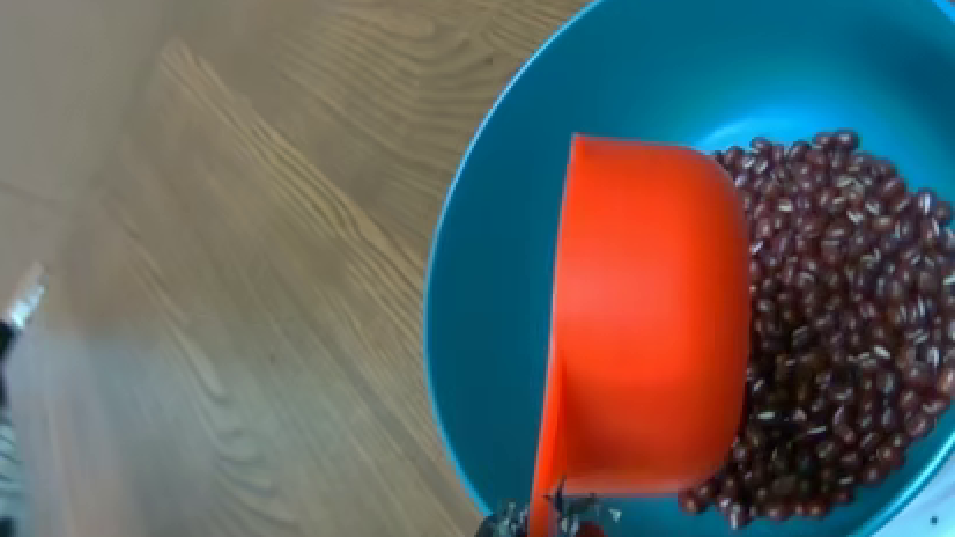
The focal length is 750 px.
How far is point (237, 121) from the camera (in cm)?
61.9
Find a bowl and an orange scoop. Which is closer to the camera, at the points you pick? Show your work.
Bowl: at (780, 38), depth ≈ 21.5 cm
Orange scoop: at (650, 339), depth ≈ 10.7 cm
Compare the depths: 10.7 < 21.5
Closer: orange scoop
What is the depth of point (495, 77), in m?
0.417
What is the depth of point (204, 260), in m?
0.587
